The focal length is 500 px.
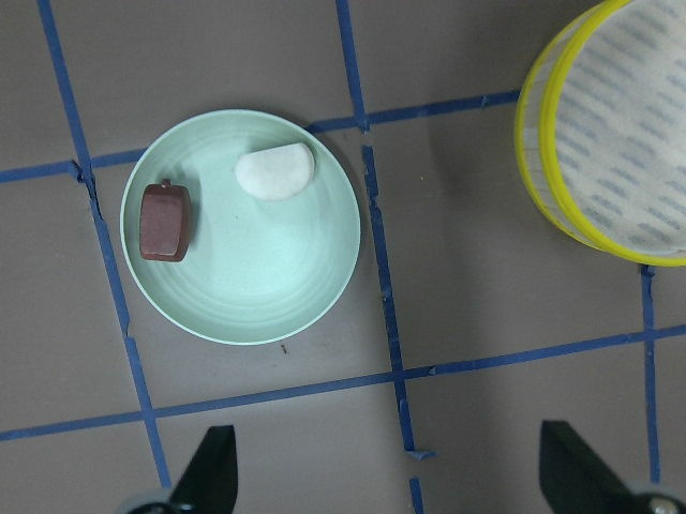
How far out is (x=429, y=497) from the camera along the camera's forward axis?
0.524 metres

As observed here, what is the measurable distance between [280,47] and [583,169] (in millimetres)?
260

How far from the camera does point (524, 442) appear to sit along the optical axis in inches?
20.10

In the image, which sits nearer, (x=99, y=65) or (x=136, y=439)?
(x=99, y=65)

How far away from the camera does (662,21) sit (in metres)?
0.357

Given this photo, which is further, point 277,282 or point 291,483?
point 291,483

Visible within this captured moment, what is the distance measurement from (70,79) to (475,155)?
1.141 ft

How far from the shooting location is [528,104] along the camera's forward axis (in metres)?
0.401

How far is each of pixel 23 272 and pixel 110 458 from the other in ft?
0.674

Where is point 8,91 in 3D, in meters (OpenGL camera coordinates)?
(-0.286, 0.137, -0.414)

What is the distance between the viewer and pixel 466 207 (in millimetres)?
453

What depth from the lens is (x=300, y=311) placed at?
0.457 metres

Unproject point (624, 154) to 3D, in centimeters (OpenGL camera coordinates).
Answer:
(20.8, 7.8, -38.1)

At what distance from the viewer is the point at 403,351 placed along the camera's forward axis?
0.485 m

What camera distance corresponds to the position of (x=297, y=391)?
490 mm

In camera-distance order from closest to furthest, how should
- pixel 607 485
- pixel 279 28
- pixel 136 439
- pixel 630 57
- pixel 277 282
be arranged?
pixel 607 485 → pixel 630 57 → pixel 279 28 → pixel 277 282 → pixel 136 439

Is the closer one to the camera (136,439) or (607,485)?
(607,485)

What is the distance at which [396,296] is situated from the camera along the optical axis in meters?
0.471

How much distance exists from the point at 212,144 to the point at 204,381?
8.94 inches

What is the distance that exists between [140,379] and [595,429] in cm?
45.5

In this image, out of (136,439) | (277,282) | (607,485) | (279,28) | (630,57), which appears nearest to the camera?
(607,485)

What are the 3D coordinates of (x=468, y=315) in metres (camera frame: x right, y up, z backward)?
(0.112, -0.057, -0.482)

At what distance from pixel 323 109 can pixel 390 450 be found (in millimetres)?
339
